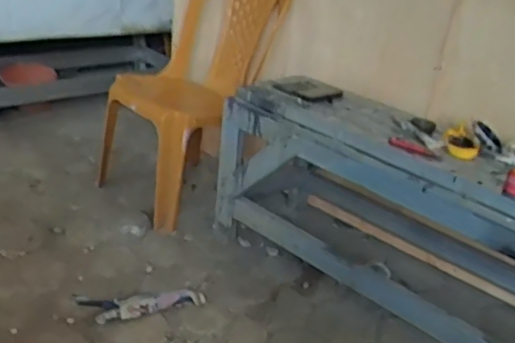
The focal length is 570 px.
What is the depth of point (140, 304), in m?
1.587
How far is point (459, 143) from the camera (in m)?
1.440
